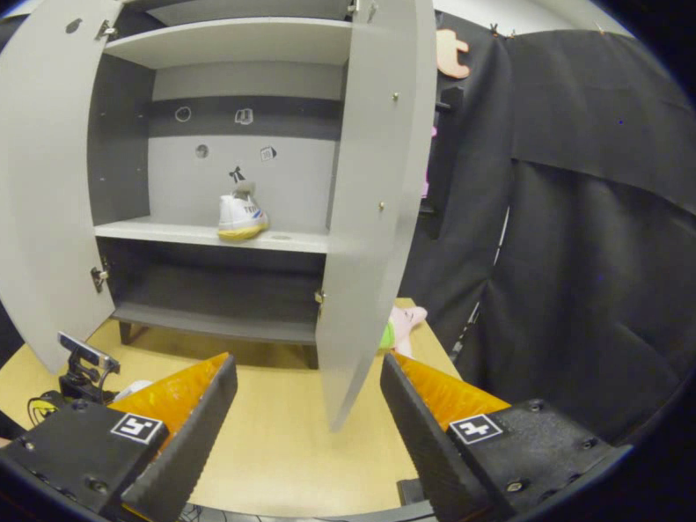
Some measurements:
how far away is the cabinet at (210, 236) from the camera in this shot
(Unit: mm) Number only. 426
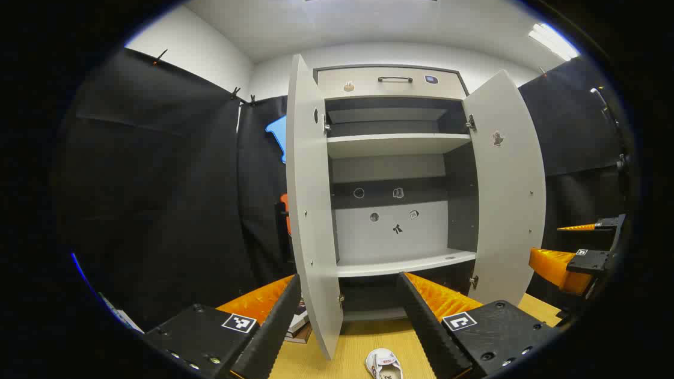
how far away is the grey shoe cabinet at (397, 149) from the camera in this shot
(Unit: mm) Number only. 631
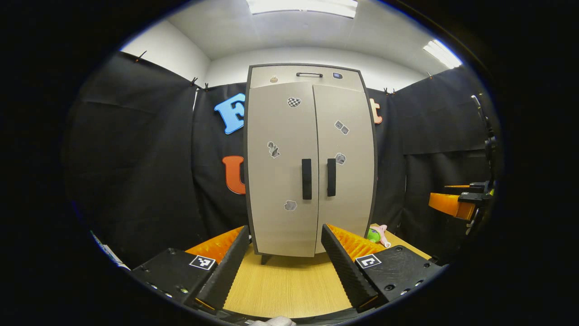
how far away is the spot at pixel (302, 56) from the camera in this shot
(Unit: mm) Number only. 1205
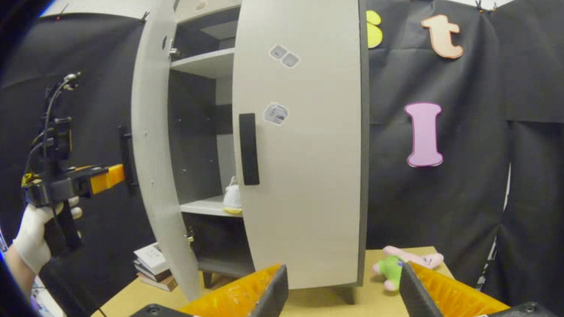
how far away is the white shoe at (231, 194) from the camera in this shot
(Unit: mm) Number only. 553
